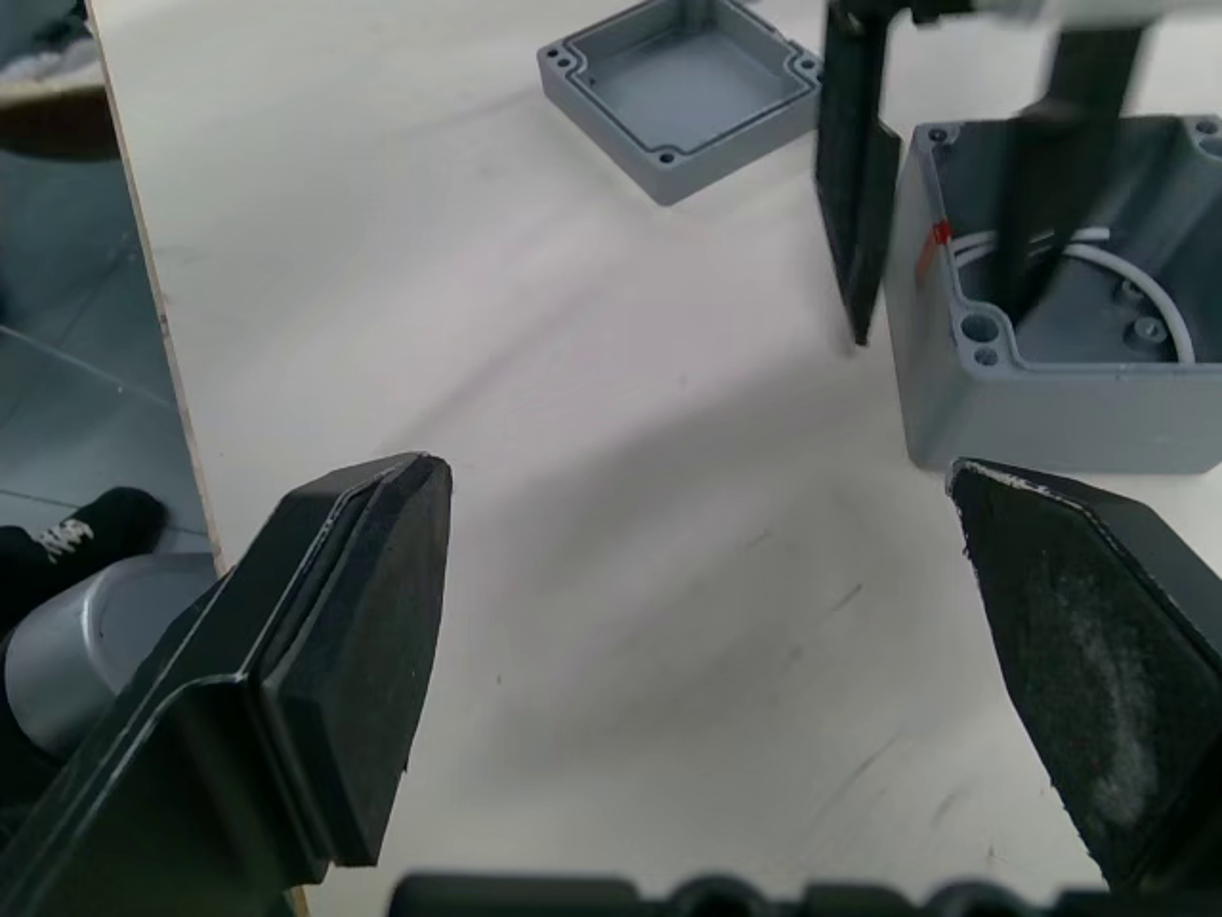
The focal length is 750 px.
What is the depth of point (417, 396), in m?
0.198
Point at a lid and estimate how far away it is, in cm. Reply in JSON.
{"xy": [678, 86], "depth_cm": 24.7}
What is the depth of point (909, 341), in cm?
18.2
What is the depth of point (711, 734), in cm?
15.1
